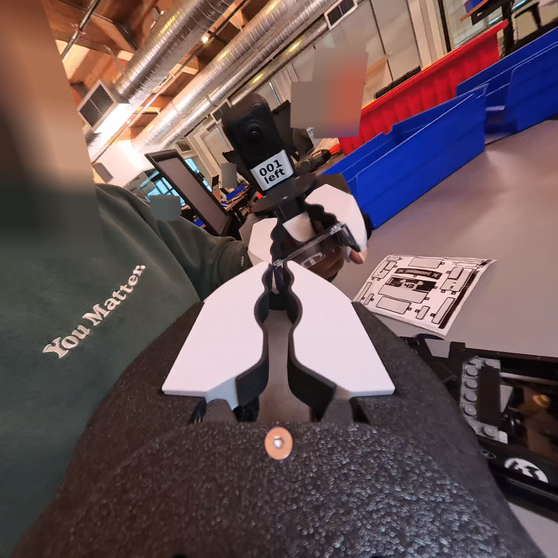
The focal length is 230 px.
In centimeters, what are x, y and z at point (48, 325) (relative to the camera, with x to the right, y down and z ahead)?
(-20.0, 4.0, 20.4)

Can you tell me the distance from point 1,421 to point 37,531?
7.58 inches

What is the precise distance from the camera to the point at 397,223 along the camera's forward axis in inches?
15.03

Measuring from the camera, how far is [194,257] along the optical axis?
1.344 feet

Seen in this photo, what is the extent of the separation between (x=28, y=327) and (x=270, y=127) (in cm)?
26.7

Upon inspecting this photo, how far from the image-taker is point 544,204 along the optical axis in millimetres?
250

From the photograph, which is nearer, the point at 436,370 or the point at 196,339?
the point at 196,339

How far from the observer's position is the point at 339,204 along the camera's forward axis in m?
0.171

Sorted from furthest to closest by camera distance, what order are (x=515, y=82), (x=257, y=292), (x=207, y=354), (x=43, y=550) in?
(x=515, y=82) → (x=257, y=292) → (x=207, y=354) → (x=43, y=550)

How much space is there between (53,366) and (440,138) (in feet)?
1.882

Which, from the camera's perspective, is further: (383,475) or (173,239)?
(173,239)

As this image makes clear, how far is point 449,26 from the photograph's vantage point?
376.5cm

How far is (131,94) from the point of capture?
330.5cm

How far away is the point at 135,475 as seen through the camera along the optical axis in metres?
0.045

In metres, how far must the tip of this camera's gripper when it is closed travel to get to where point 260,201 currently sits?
0.128

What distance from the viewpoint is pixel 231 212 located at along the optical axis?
4.177 m

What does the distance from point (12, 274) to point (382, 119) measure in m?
0.830

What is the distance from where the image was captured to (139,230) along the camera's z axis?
13.63 inches

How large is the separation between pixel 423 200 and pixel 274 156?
0.303 meters

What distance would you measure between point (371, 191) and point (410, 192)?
8.6cm

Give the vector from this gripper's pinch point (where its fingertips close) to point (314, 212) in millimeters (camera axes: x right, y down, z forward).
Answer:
(30, -47, 49)

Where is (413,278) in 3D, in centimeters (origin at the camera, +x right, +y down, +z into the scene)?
(14.7, 0.0, 25.5)

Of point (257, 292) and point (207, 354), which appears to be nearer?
point (207, 354)

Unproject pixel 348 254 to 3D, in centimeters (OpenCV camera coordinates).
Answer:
(5.4, -1.9, 18.3)

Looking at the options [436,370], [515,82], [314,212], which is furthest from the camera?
[515,82]

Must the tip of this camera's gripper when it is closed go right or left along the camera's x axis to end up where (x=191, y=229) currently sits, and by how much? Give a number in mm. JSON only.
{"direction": "left", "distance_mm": 159}

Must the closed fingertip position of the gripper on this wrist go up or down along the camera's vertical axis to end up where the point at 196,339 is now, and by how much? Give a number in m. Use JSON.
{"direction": "down", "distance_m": 0.028}
